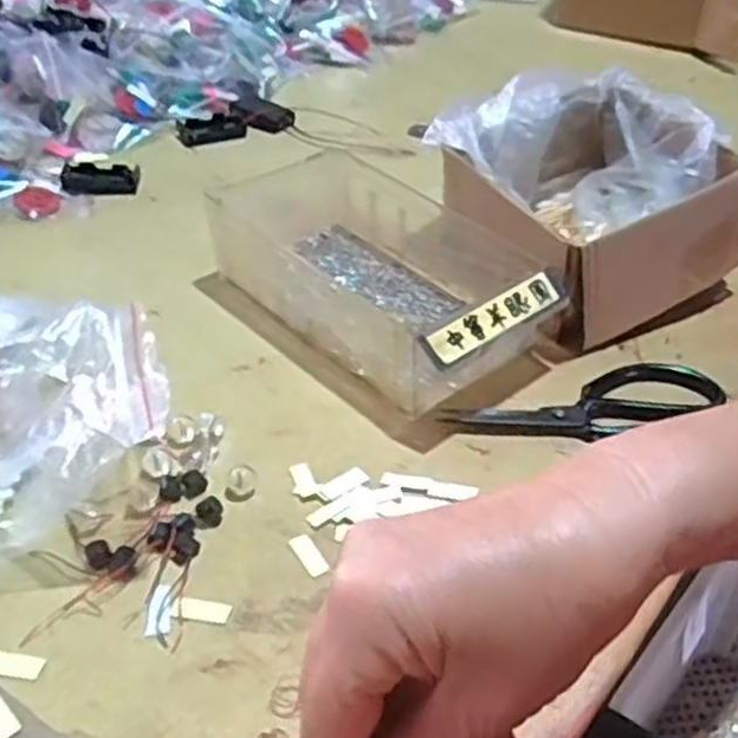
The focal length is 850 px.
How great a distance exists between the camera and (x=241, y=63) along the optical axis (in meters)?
0.932

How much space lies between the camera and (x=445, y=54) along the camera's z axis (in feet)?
3.523

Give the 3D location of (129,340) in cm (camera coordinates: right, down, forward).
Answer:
(-12.4, -1.5, 47.5)

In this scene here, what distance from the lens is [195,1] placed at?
3.189 feet

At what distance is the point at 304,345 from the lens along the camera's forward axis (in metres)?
0.595

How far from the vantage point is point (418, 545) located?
22.5cm

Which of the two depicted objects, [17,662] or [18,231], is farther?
[18,231]

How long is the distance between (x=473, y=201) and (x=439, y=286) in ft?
0.225

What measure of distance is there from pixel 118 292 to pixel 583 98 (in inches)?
15.53

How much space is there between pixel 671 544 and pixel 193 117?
73.7 cm

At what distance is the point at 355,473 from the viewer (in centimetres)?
49.5

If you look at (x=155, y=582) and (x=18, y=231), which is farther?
(x=18, y=231)

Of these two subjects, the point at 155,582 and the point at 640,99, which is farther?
the point at 640,99

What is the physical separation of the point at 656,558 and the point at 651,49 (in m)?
1.009

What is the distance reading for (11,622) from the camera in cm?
43.0

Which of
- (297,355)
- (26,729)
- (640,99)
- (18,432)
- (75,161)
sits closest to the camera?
(26,729)

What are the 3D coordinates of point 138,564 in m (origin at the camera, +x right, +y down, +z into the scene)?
(-0.115, 0.100, 0.453)

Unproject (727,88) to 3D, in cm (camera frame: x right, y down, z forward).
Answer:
(44.0, -34.5, 99.9)

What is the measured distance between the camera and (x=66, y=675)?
407 millimetres

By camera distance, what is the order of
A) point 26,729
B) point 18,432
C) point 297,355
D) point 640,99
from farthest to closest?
point 640,99
point 297,355
point 18,432
point 26,729

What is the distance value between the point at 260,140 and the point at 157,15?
19.9cm

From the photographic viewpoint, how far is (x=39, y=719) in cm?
39.0

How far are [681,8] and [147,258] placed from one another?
88.3 cm
